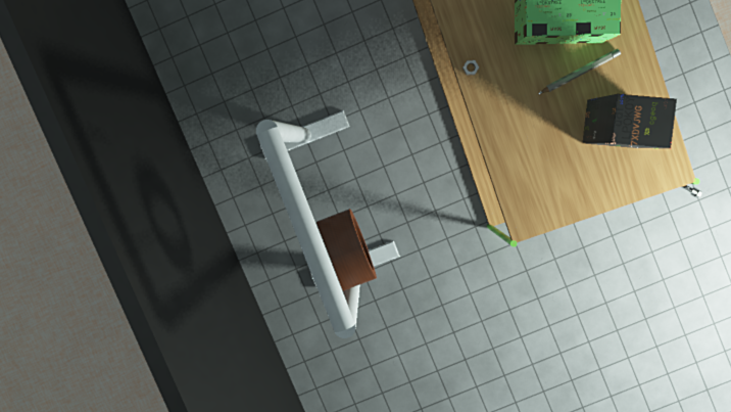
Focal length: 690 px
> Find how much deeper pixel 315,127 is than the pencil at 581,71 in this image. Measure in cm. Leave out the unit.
22.1
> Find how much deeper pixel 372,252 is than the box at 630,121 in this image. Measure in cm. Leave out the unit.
34.8
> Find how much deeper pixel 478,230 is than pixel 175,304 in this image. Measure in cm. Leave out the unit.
37.1
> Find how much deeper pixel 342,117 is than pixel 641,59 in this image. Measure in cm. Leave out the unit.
21.2
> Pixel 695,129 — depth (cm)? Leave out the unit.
120.3
